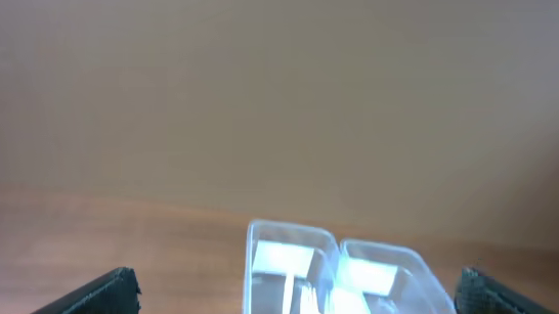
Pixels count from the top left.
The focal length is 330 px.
Is the spoon container at column 390, row 295 more remote from the camera than pixel column 423, row 110?
No.
Compare pixel column 370, row 248 with pixel column 552, row 208: which one is closer to the camera?
Pixel column 370, row 248.
Which is closer to the camera if you compare pixel column 190, row 73 and pixel column 448, row 235?
Pixel column 190, row 73.
Who's closer to the camera, the fork container at column 289, row 287 or pixel column 30, row 167?
The fork container at column 289, row 287.
Say the depth of pixel column 169, row 36.
21.7 inches.
I want to know how far the spoon container at column 390, row 295 is from the fork container at column 289, row 287.
6.6 inches.
